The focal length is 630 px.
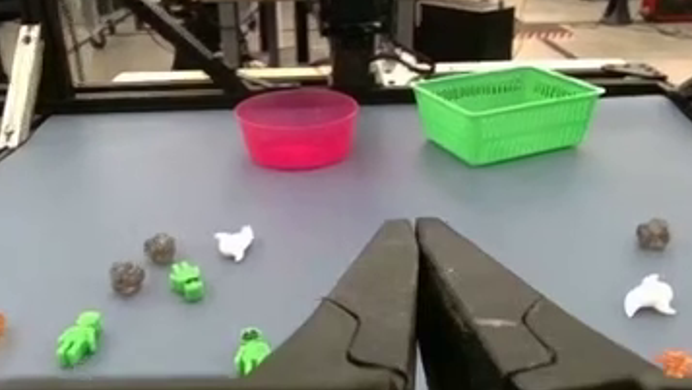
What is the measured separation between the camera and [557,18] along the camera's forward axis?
4.55 metres

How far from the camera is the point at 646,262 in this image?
0.42m

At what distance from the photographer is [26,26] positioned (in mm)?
693

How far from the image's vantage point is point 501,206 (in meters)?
0.49

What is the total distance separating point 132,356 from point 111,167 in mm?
277

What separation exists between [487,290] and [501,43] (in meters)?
2.91

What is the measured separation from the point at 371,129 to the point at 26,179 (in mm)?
332

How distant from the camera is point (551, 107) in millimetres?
569

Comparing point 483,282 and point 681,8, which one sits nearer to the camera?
point 483,282

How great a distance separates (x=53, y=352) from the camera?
0.35 metres

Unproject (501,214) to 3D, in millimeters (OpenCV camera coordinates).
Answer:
(118, 14, 483)

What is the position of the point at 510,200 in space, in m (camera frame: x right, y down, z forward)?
(0.131, 0.004, 0.503)

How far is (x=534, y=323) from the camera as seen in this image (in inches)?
2.74

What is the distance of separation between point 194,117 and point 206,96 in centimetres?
4.8

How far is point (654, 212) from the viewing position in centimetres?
47.8

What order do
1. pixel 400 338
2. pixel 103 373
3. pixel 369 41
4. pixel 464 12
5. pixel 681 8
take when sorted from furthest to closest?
pixel 681 8 → pixel 464 12 → pixel 369 41 → pixel 103 373 → pixel 400 338

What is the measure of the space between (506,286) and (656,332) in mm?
320

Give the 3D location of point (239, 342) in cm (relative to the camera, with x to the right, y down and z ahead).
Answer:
(-5.9, 8.1, 35.3)

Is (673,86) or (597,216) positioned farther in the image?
(673,86)

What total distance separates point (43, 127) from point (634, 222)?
0.59 metres

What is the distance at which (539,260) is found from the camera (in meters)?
0.42

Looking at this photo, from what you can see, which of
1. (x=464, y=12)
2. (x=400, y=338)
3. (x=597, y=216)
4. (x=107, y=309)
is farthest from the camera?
(x=464, y=12)

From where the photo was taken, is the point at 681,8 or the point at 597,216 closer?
the point at 597,216
